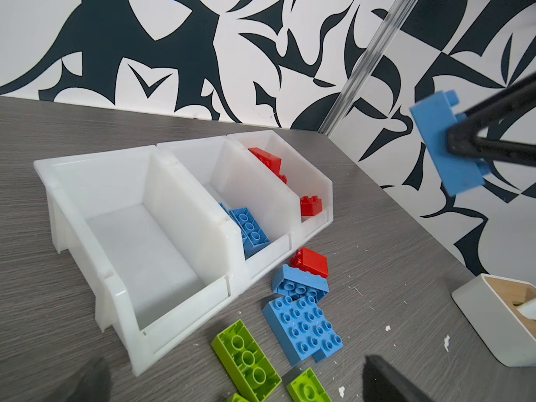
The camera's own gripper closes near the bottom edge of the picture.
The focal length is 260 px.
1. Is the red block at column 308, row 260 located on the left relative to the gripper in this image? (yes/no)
No.
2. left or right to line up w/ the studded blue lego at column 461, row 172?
Right.
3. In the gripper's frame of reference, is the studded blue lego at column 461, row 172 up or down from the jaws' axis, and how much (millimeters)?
38 mm up.
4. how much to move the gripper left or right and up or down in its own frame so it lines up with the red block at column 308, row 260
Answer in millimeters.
105 mm right and 111 mm down.
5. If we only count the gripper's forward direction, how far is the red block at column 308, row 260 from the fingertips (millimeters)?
~231 mm.
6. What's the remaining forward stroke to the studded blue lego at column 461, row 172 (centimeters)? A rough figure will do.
~11 cm.
